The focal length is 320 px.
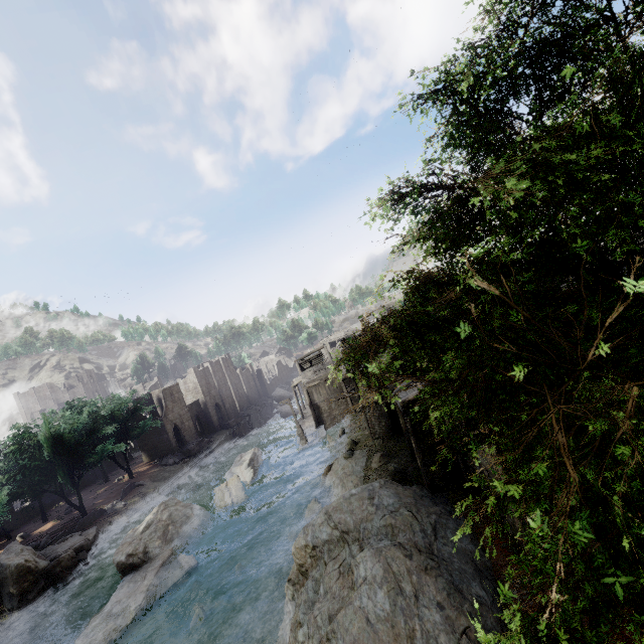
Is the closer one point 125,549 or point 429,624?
point 429,624

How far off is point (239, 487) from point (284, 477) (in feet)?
14.4

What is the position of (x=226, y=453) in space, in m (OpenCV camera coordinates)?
(-14.12, 19.50, 47.81)

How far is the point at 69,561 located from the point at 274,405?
48.6 meters

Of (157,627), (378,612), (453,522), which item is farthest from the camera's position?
(157,627)

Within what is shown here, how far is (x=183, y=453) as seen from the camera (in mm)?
49531

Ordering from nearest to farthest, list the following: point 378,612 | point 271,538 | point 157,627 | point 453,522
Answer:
point 378,612, point 453,522, point 157,627, point 271,538

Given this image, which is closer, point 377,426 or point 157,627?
point 157,627

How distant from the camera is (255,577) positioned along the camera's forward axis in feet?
63.4

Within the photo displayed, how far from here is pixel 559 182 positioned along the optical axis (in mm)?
3822

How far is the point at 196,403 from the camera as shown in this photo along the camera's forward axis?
194ft

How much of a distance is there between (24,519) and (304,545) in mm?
47439

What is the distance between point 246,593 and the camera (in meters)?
18.3

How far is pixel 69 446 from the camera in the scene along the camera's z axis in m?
34.0

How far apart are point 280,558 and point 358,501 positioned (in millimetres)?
8657

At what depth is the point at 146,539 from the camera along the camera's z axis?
24.0 meters

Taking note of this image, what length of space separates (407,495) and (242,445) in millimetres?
39488

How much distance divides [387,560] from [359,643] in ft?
8.39

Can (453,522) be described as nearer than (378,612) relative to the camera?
No

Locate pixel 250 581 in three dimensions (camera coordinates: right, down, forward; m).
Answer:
(-4.27, 15.39, 19.12)

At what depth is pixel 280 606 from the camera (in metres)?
16.2

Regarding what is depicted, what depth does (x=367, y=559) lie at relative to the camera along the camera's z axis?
38.9 feet

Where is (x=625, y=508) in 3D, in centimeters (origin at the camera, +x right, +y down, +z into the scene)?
(212, 131, 225)
